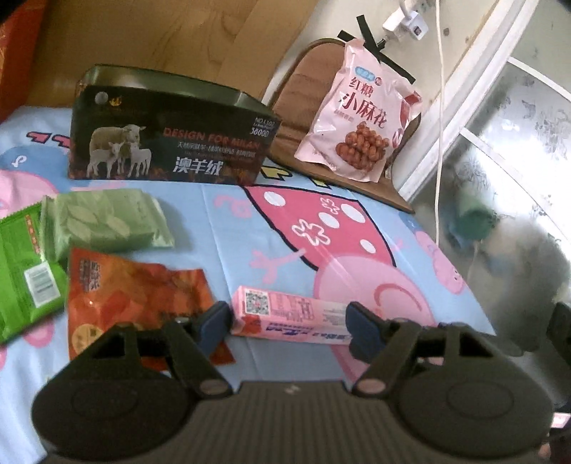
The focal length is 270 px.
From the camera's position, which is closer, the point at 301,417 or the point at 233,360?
the point at 301,417

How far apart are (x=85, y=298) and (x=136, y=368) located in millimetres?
73

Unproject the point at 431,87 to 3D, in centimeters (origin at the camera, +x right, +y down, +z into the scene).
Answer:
(33.7, -38.1, 49.2)

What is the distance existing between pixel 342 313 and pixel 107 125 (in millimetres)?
219

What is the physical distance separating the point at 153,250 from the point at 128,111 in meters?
0.11

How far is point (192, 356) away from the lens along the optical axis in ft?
0.24

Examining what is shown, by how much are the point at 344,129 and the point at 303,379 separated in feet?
1.21

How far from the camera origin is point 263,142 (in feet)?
0.81

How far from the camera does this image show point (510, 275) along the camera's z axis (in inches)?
17.13

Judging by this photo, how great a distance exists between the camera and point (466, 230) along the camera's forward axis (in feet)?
1.75

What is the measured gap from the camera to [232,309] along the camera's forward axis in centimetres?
14.1

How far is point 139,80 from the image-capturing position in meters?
0.22

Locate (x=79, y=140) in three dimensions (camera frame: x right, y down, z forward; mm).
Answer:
(-163, -81, 144)

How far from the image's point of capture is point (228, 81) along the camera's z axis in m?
0.36

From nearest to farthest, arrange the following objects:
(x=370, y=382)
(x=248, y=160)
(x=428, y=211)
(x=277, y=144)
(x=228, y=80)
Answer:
(x=370, y=382), (x=248, y=160), (x=228, y=80), (x=277, y=144), (x=428, y=211)

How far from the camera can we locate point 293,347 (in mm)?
158

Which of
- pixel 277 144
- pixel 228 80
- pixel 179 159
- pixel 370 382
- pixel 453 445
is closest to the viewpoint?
pixel 453 445

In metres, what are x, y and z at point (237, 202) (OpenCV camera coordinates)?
(-0.052, -0.040, 0.245)

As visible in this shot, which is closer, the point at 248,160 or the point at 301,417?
the point at 301,417

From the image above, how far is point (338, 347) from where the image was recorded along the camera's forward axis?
0.17m

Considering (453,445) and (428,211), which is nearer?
(453,445)

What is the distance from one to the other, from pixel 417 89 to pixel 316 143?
32.4cm

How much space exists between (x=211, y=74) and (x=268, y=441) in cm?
44.0
